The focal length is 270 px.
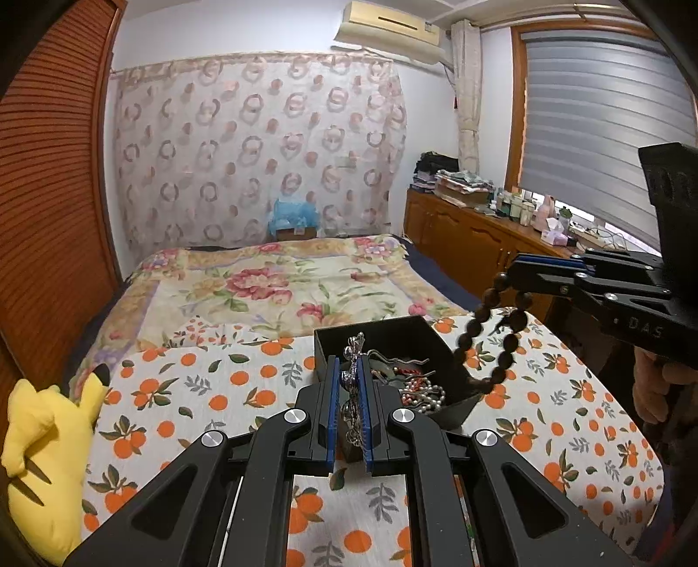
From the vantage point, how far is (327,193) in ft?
6.544

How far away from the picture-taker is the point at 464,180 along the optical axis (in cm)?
154.3

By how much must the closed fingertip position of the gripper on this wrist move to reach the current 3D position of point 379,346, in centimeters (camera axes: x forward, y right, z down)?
(17.7, 3.6, 2.4)

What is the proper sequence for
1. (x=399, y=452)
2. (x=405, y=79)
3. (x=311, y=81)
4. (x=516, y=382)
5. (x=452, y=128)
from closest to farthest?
(x=399, y=452) < (x=516, y=382) < (x=311, y=81) < (x=405, y=79) < (x=452, y=128)

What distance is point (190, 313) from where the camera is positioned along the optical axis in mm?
822

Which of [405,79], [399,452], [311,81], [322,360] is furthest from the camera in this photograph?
[405,79]

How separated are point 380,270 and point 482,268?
0.763m

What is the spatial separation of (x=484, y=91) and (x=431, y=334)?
2333 millimetres

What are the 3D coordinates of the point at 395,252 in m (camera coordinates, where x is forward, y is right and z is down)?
(1.404, 0.249, -0.237)

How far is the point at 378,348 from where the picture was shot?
30.8 centimetres

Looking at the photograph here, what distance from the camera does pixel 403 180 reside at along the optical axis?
2140 millimetres

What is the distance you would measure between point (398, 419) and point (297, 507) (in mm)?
168

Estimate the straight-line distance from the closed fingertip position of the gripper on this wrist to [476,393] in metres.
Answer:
0.153

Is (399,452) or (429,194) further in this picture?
(429,194)

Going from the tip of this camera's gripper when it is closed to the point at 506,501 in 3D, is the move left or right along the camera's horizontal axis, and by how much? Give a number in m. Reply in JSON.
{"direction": "right", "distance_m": 0.037}

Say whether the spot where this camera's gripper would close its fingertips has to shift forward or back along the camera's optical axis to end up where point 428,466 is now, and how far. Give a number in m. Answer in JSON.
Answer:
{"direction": "back", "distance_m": 0.073}

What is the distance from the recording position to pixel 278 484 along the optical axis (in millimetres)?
52

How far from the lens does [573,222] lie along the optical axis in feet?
3.945

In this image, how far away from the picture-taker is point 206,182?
5.339ft

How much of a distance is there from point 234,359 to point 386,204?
6.866ft

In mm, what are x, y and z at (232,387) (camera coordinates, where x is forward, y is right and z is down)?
(264, -128, 99)

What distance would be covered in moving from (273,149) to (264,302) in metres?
1.372

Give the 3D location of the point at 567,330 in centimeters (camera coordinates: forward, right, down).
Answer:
(108.9, 118.5, 18.2)

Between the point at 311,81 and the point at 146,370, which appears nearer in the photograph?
the point at 146,370

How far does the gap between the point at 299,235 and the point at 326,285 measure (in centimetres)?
93.2

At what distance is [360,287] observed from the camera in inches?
41.90
